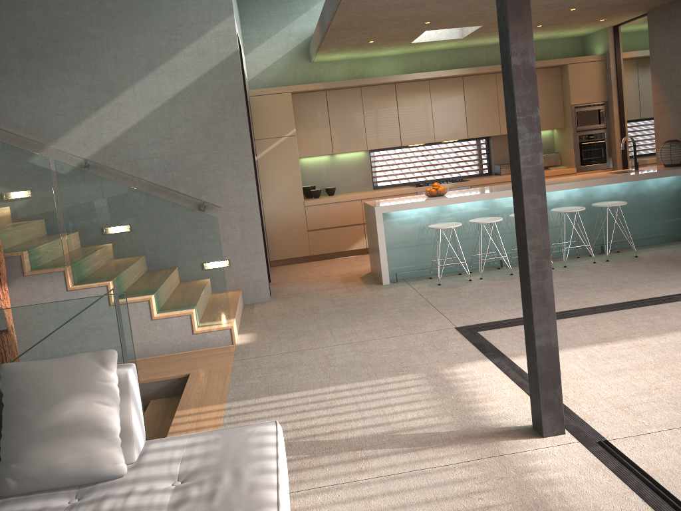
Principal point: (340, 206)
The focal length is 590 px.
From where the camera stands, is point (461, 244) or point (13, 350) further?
point (461, 244)

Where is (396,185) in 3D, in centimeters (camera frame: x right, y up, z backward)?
(89, 34, -945)

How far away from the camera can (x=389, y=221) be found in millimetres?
6814

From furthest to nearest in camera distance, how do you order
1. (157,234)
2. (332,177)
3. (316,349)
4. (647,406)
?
(332,177) → (157,234) → (316,349) → (647,406)

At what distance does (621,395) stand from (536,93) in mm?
1863

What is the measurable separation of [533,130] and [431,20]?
14.4 ft

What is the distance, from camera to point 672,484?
254 centimetres

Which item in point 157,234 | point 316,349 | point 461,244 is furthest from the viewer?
point 461,244

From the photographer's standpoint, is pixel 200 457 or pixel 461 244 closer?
pixel 200 457

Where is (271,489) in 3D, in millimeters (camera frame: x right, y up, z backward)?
(-247, -1008, -2093)

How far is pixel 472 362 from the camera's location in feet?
13.4

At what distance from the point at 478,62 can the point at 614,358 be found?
6.33 metres

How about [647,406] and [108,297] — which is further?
[647,406]

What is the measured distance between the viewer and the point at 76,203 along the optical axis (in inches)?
195

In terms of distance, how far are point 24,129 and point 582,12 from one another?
6689 millimetres

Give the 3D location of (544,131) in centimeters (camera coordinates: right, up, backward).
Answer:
(331, 121, -955)

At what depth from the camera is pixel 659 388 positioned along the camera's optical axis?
11.3 feet

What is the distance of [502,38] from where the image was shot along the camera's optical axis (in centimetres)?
289

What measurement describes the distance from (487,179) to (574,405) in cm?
578

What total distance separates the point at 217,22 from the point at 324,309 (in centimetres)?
321

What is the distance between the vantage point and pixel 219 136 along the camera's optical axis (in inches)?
250

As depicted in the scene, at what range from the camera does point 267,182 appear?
27.8 feet

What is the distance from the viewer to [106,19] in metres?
6.11
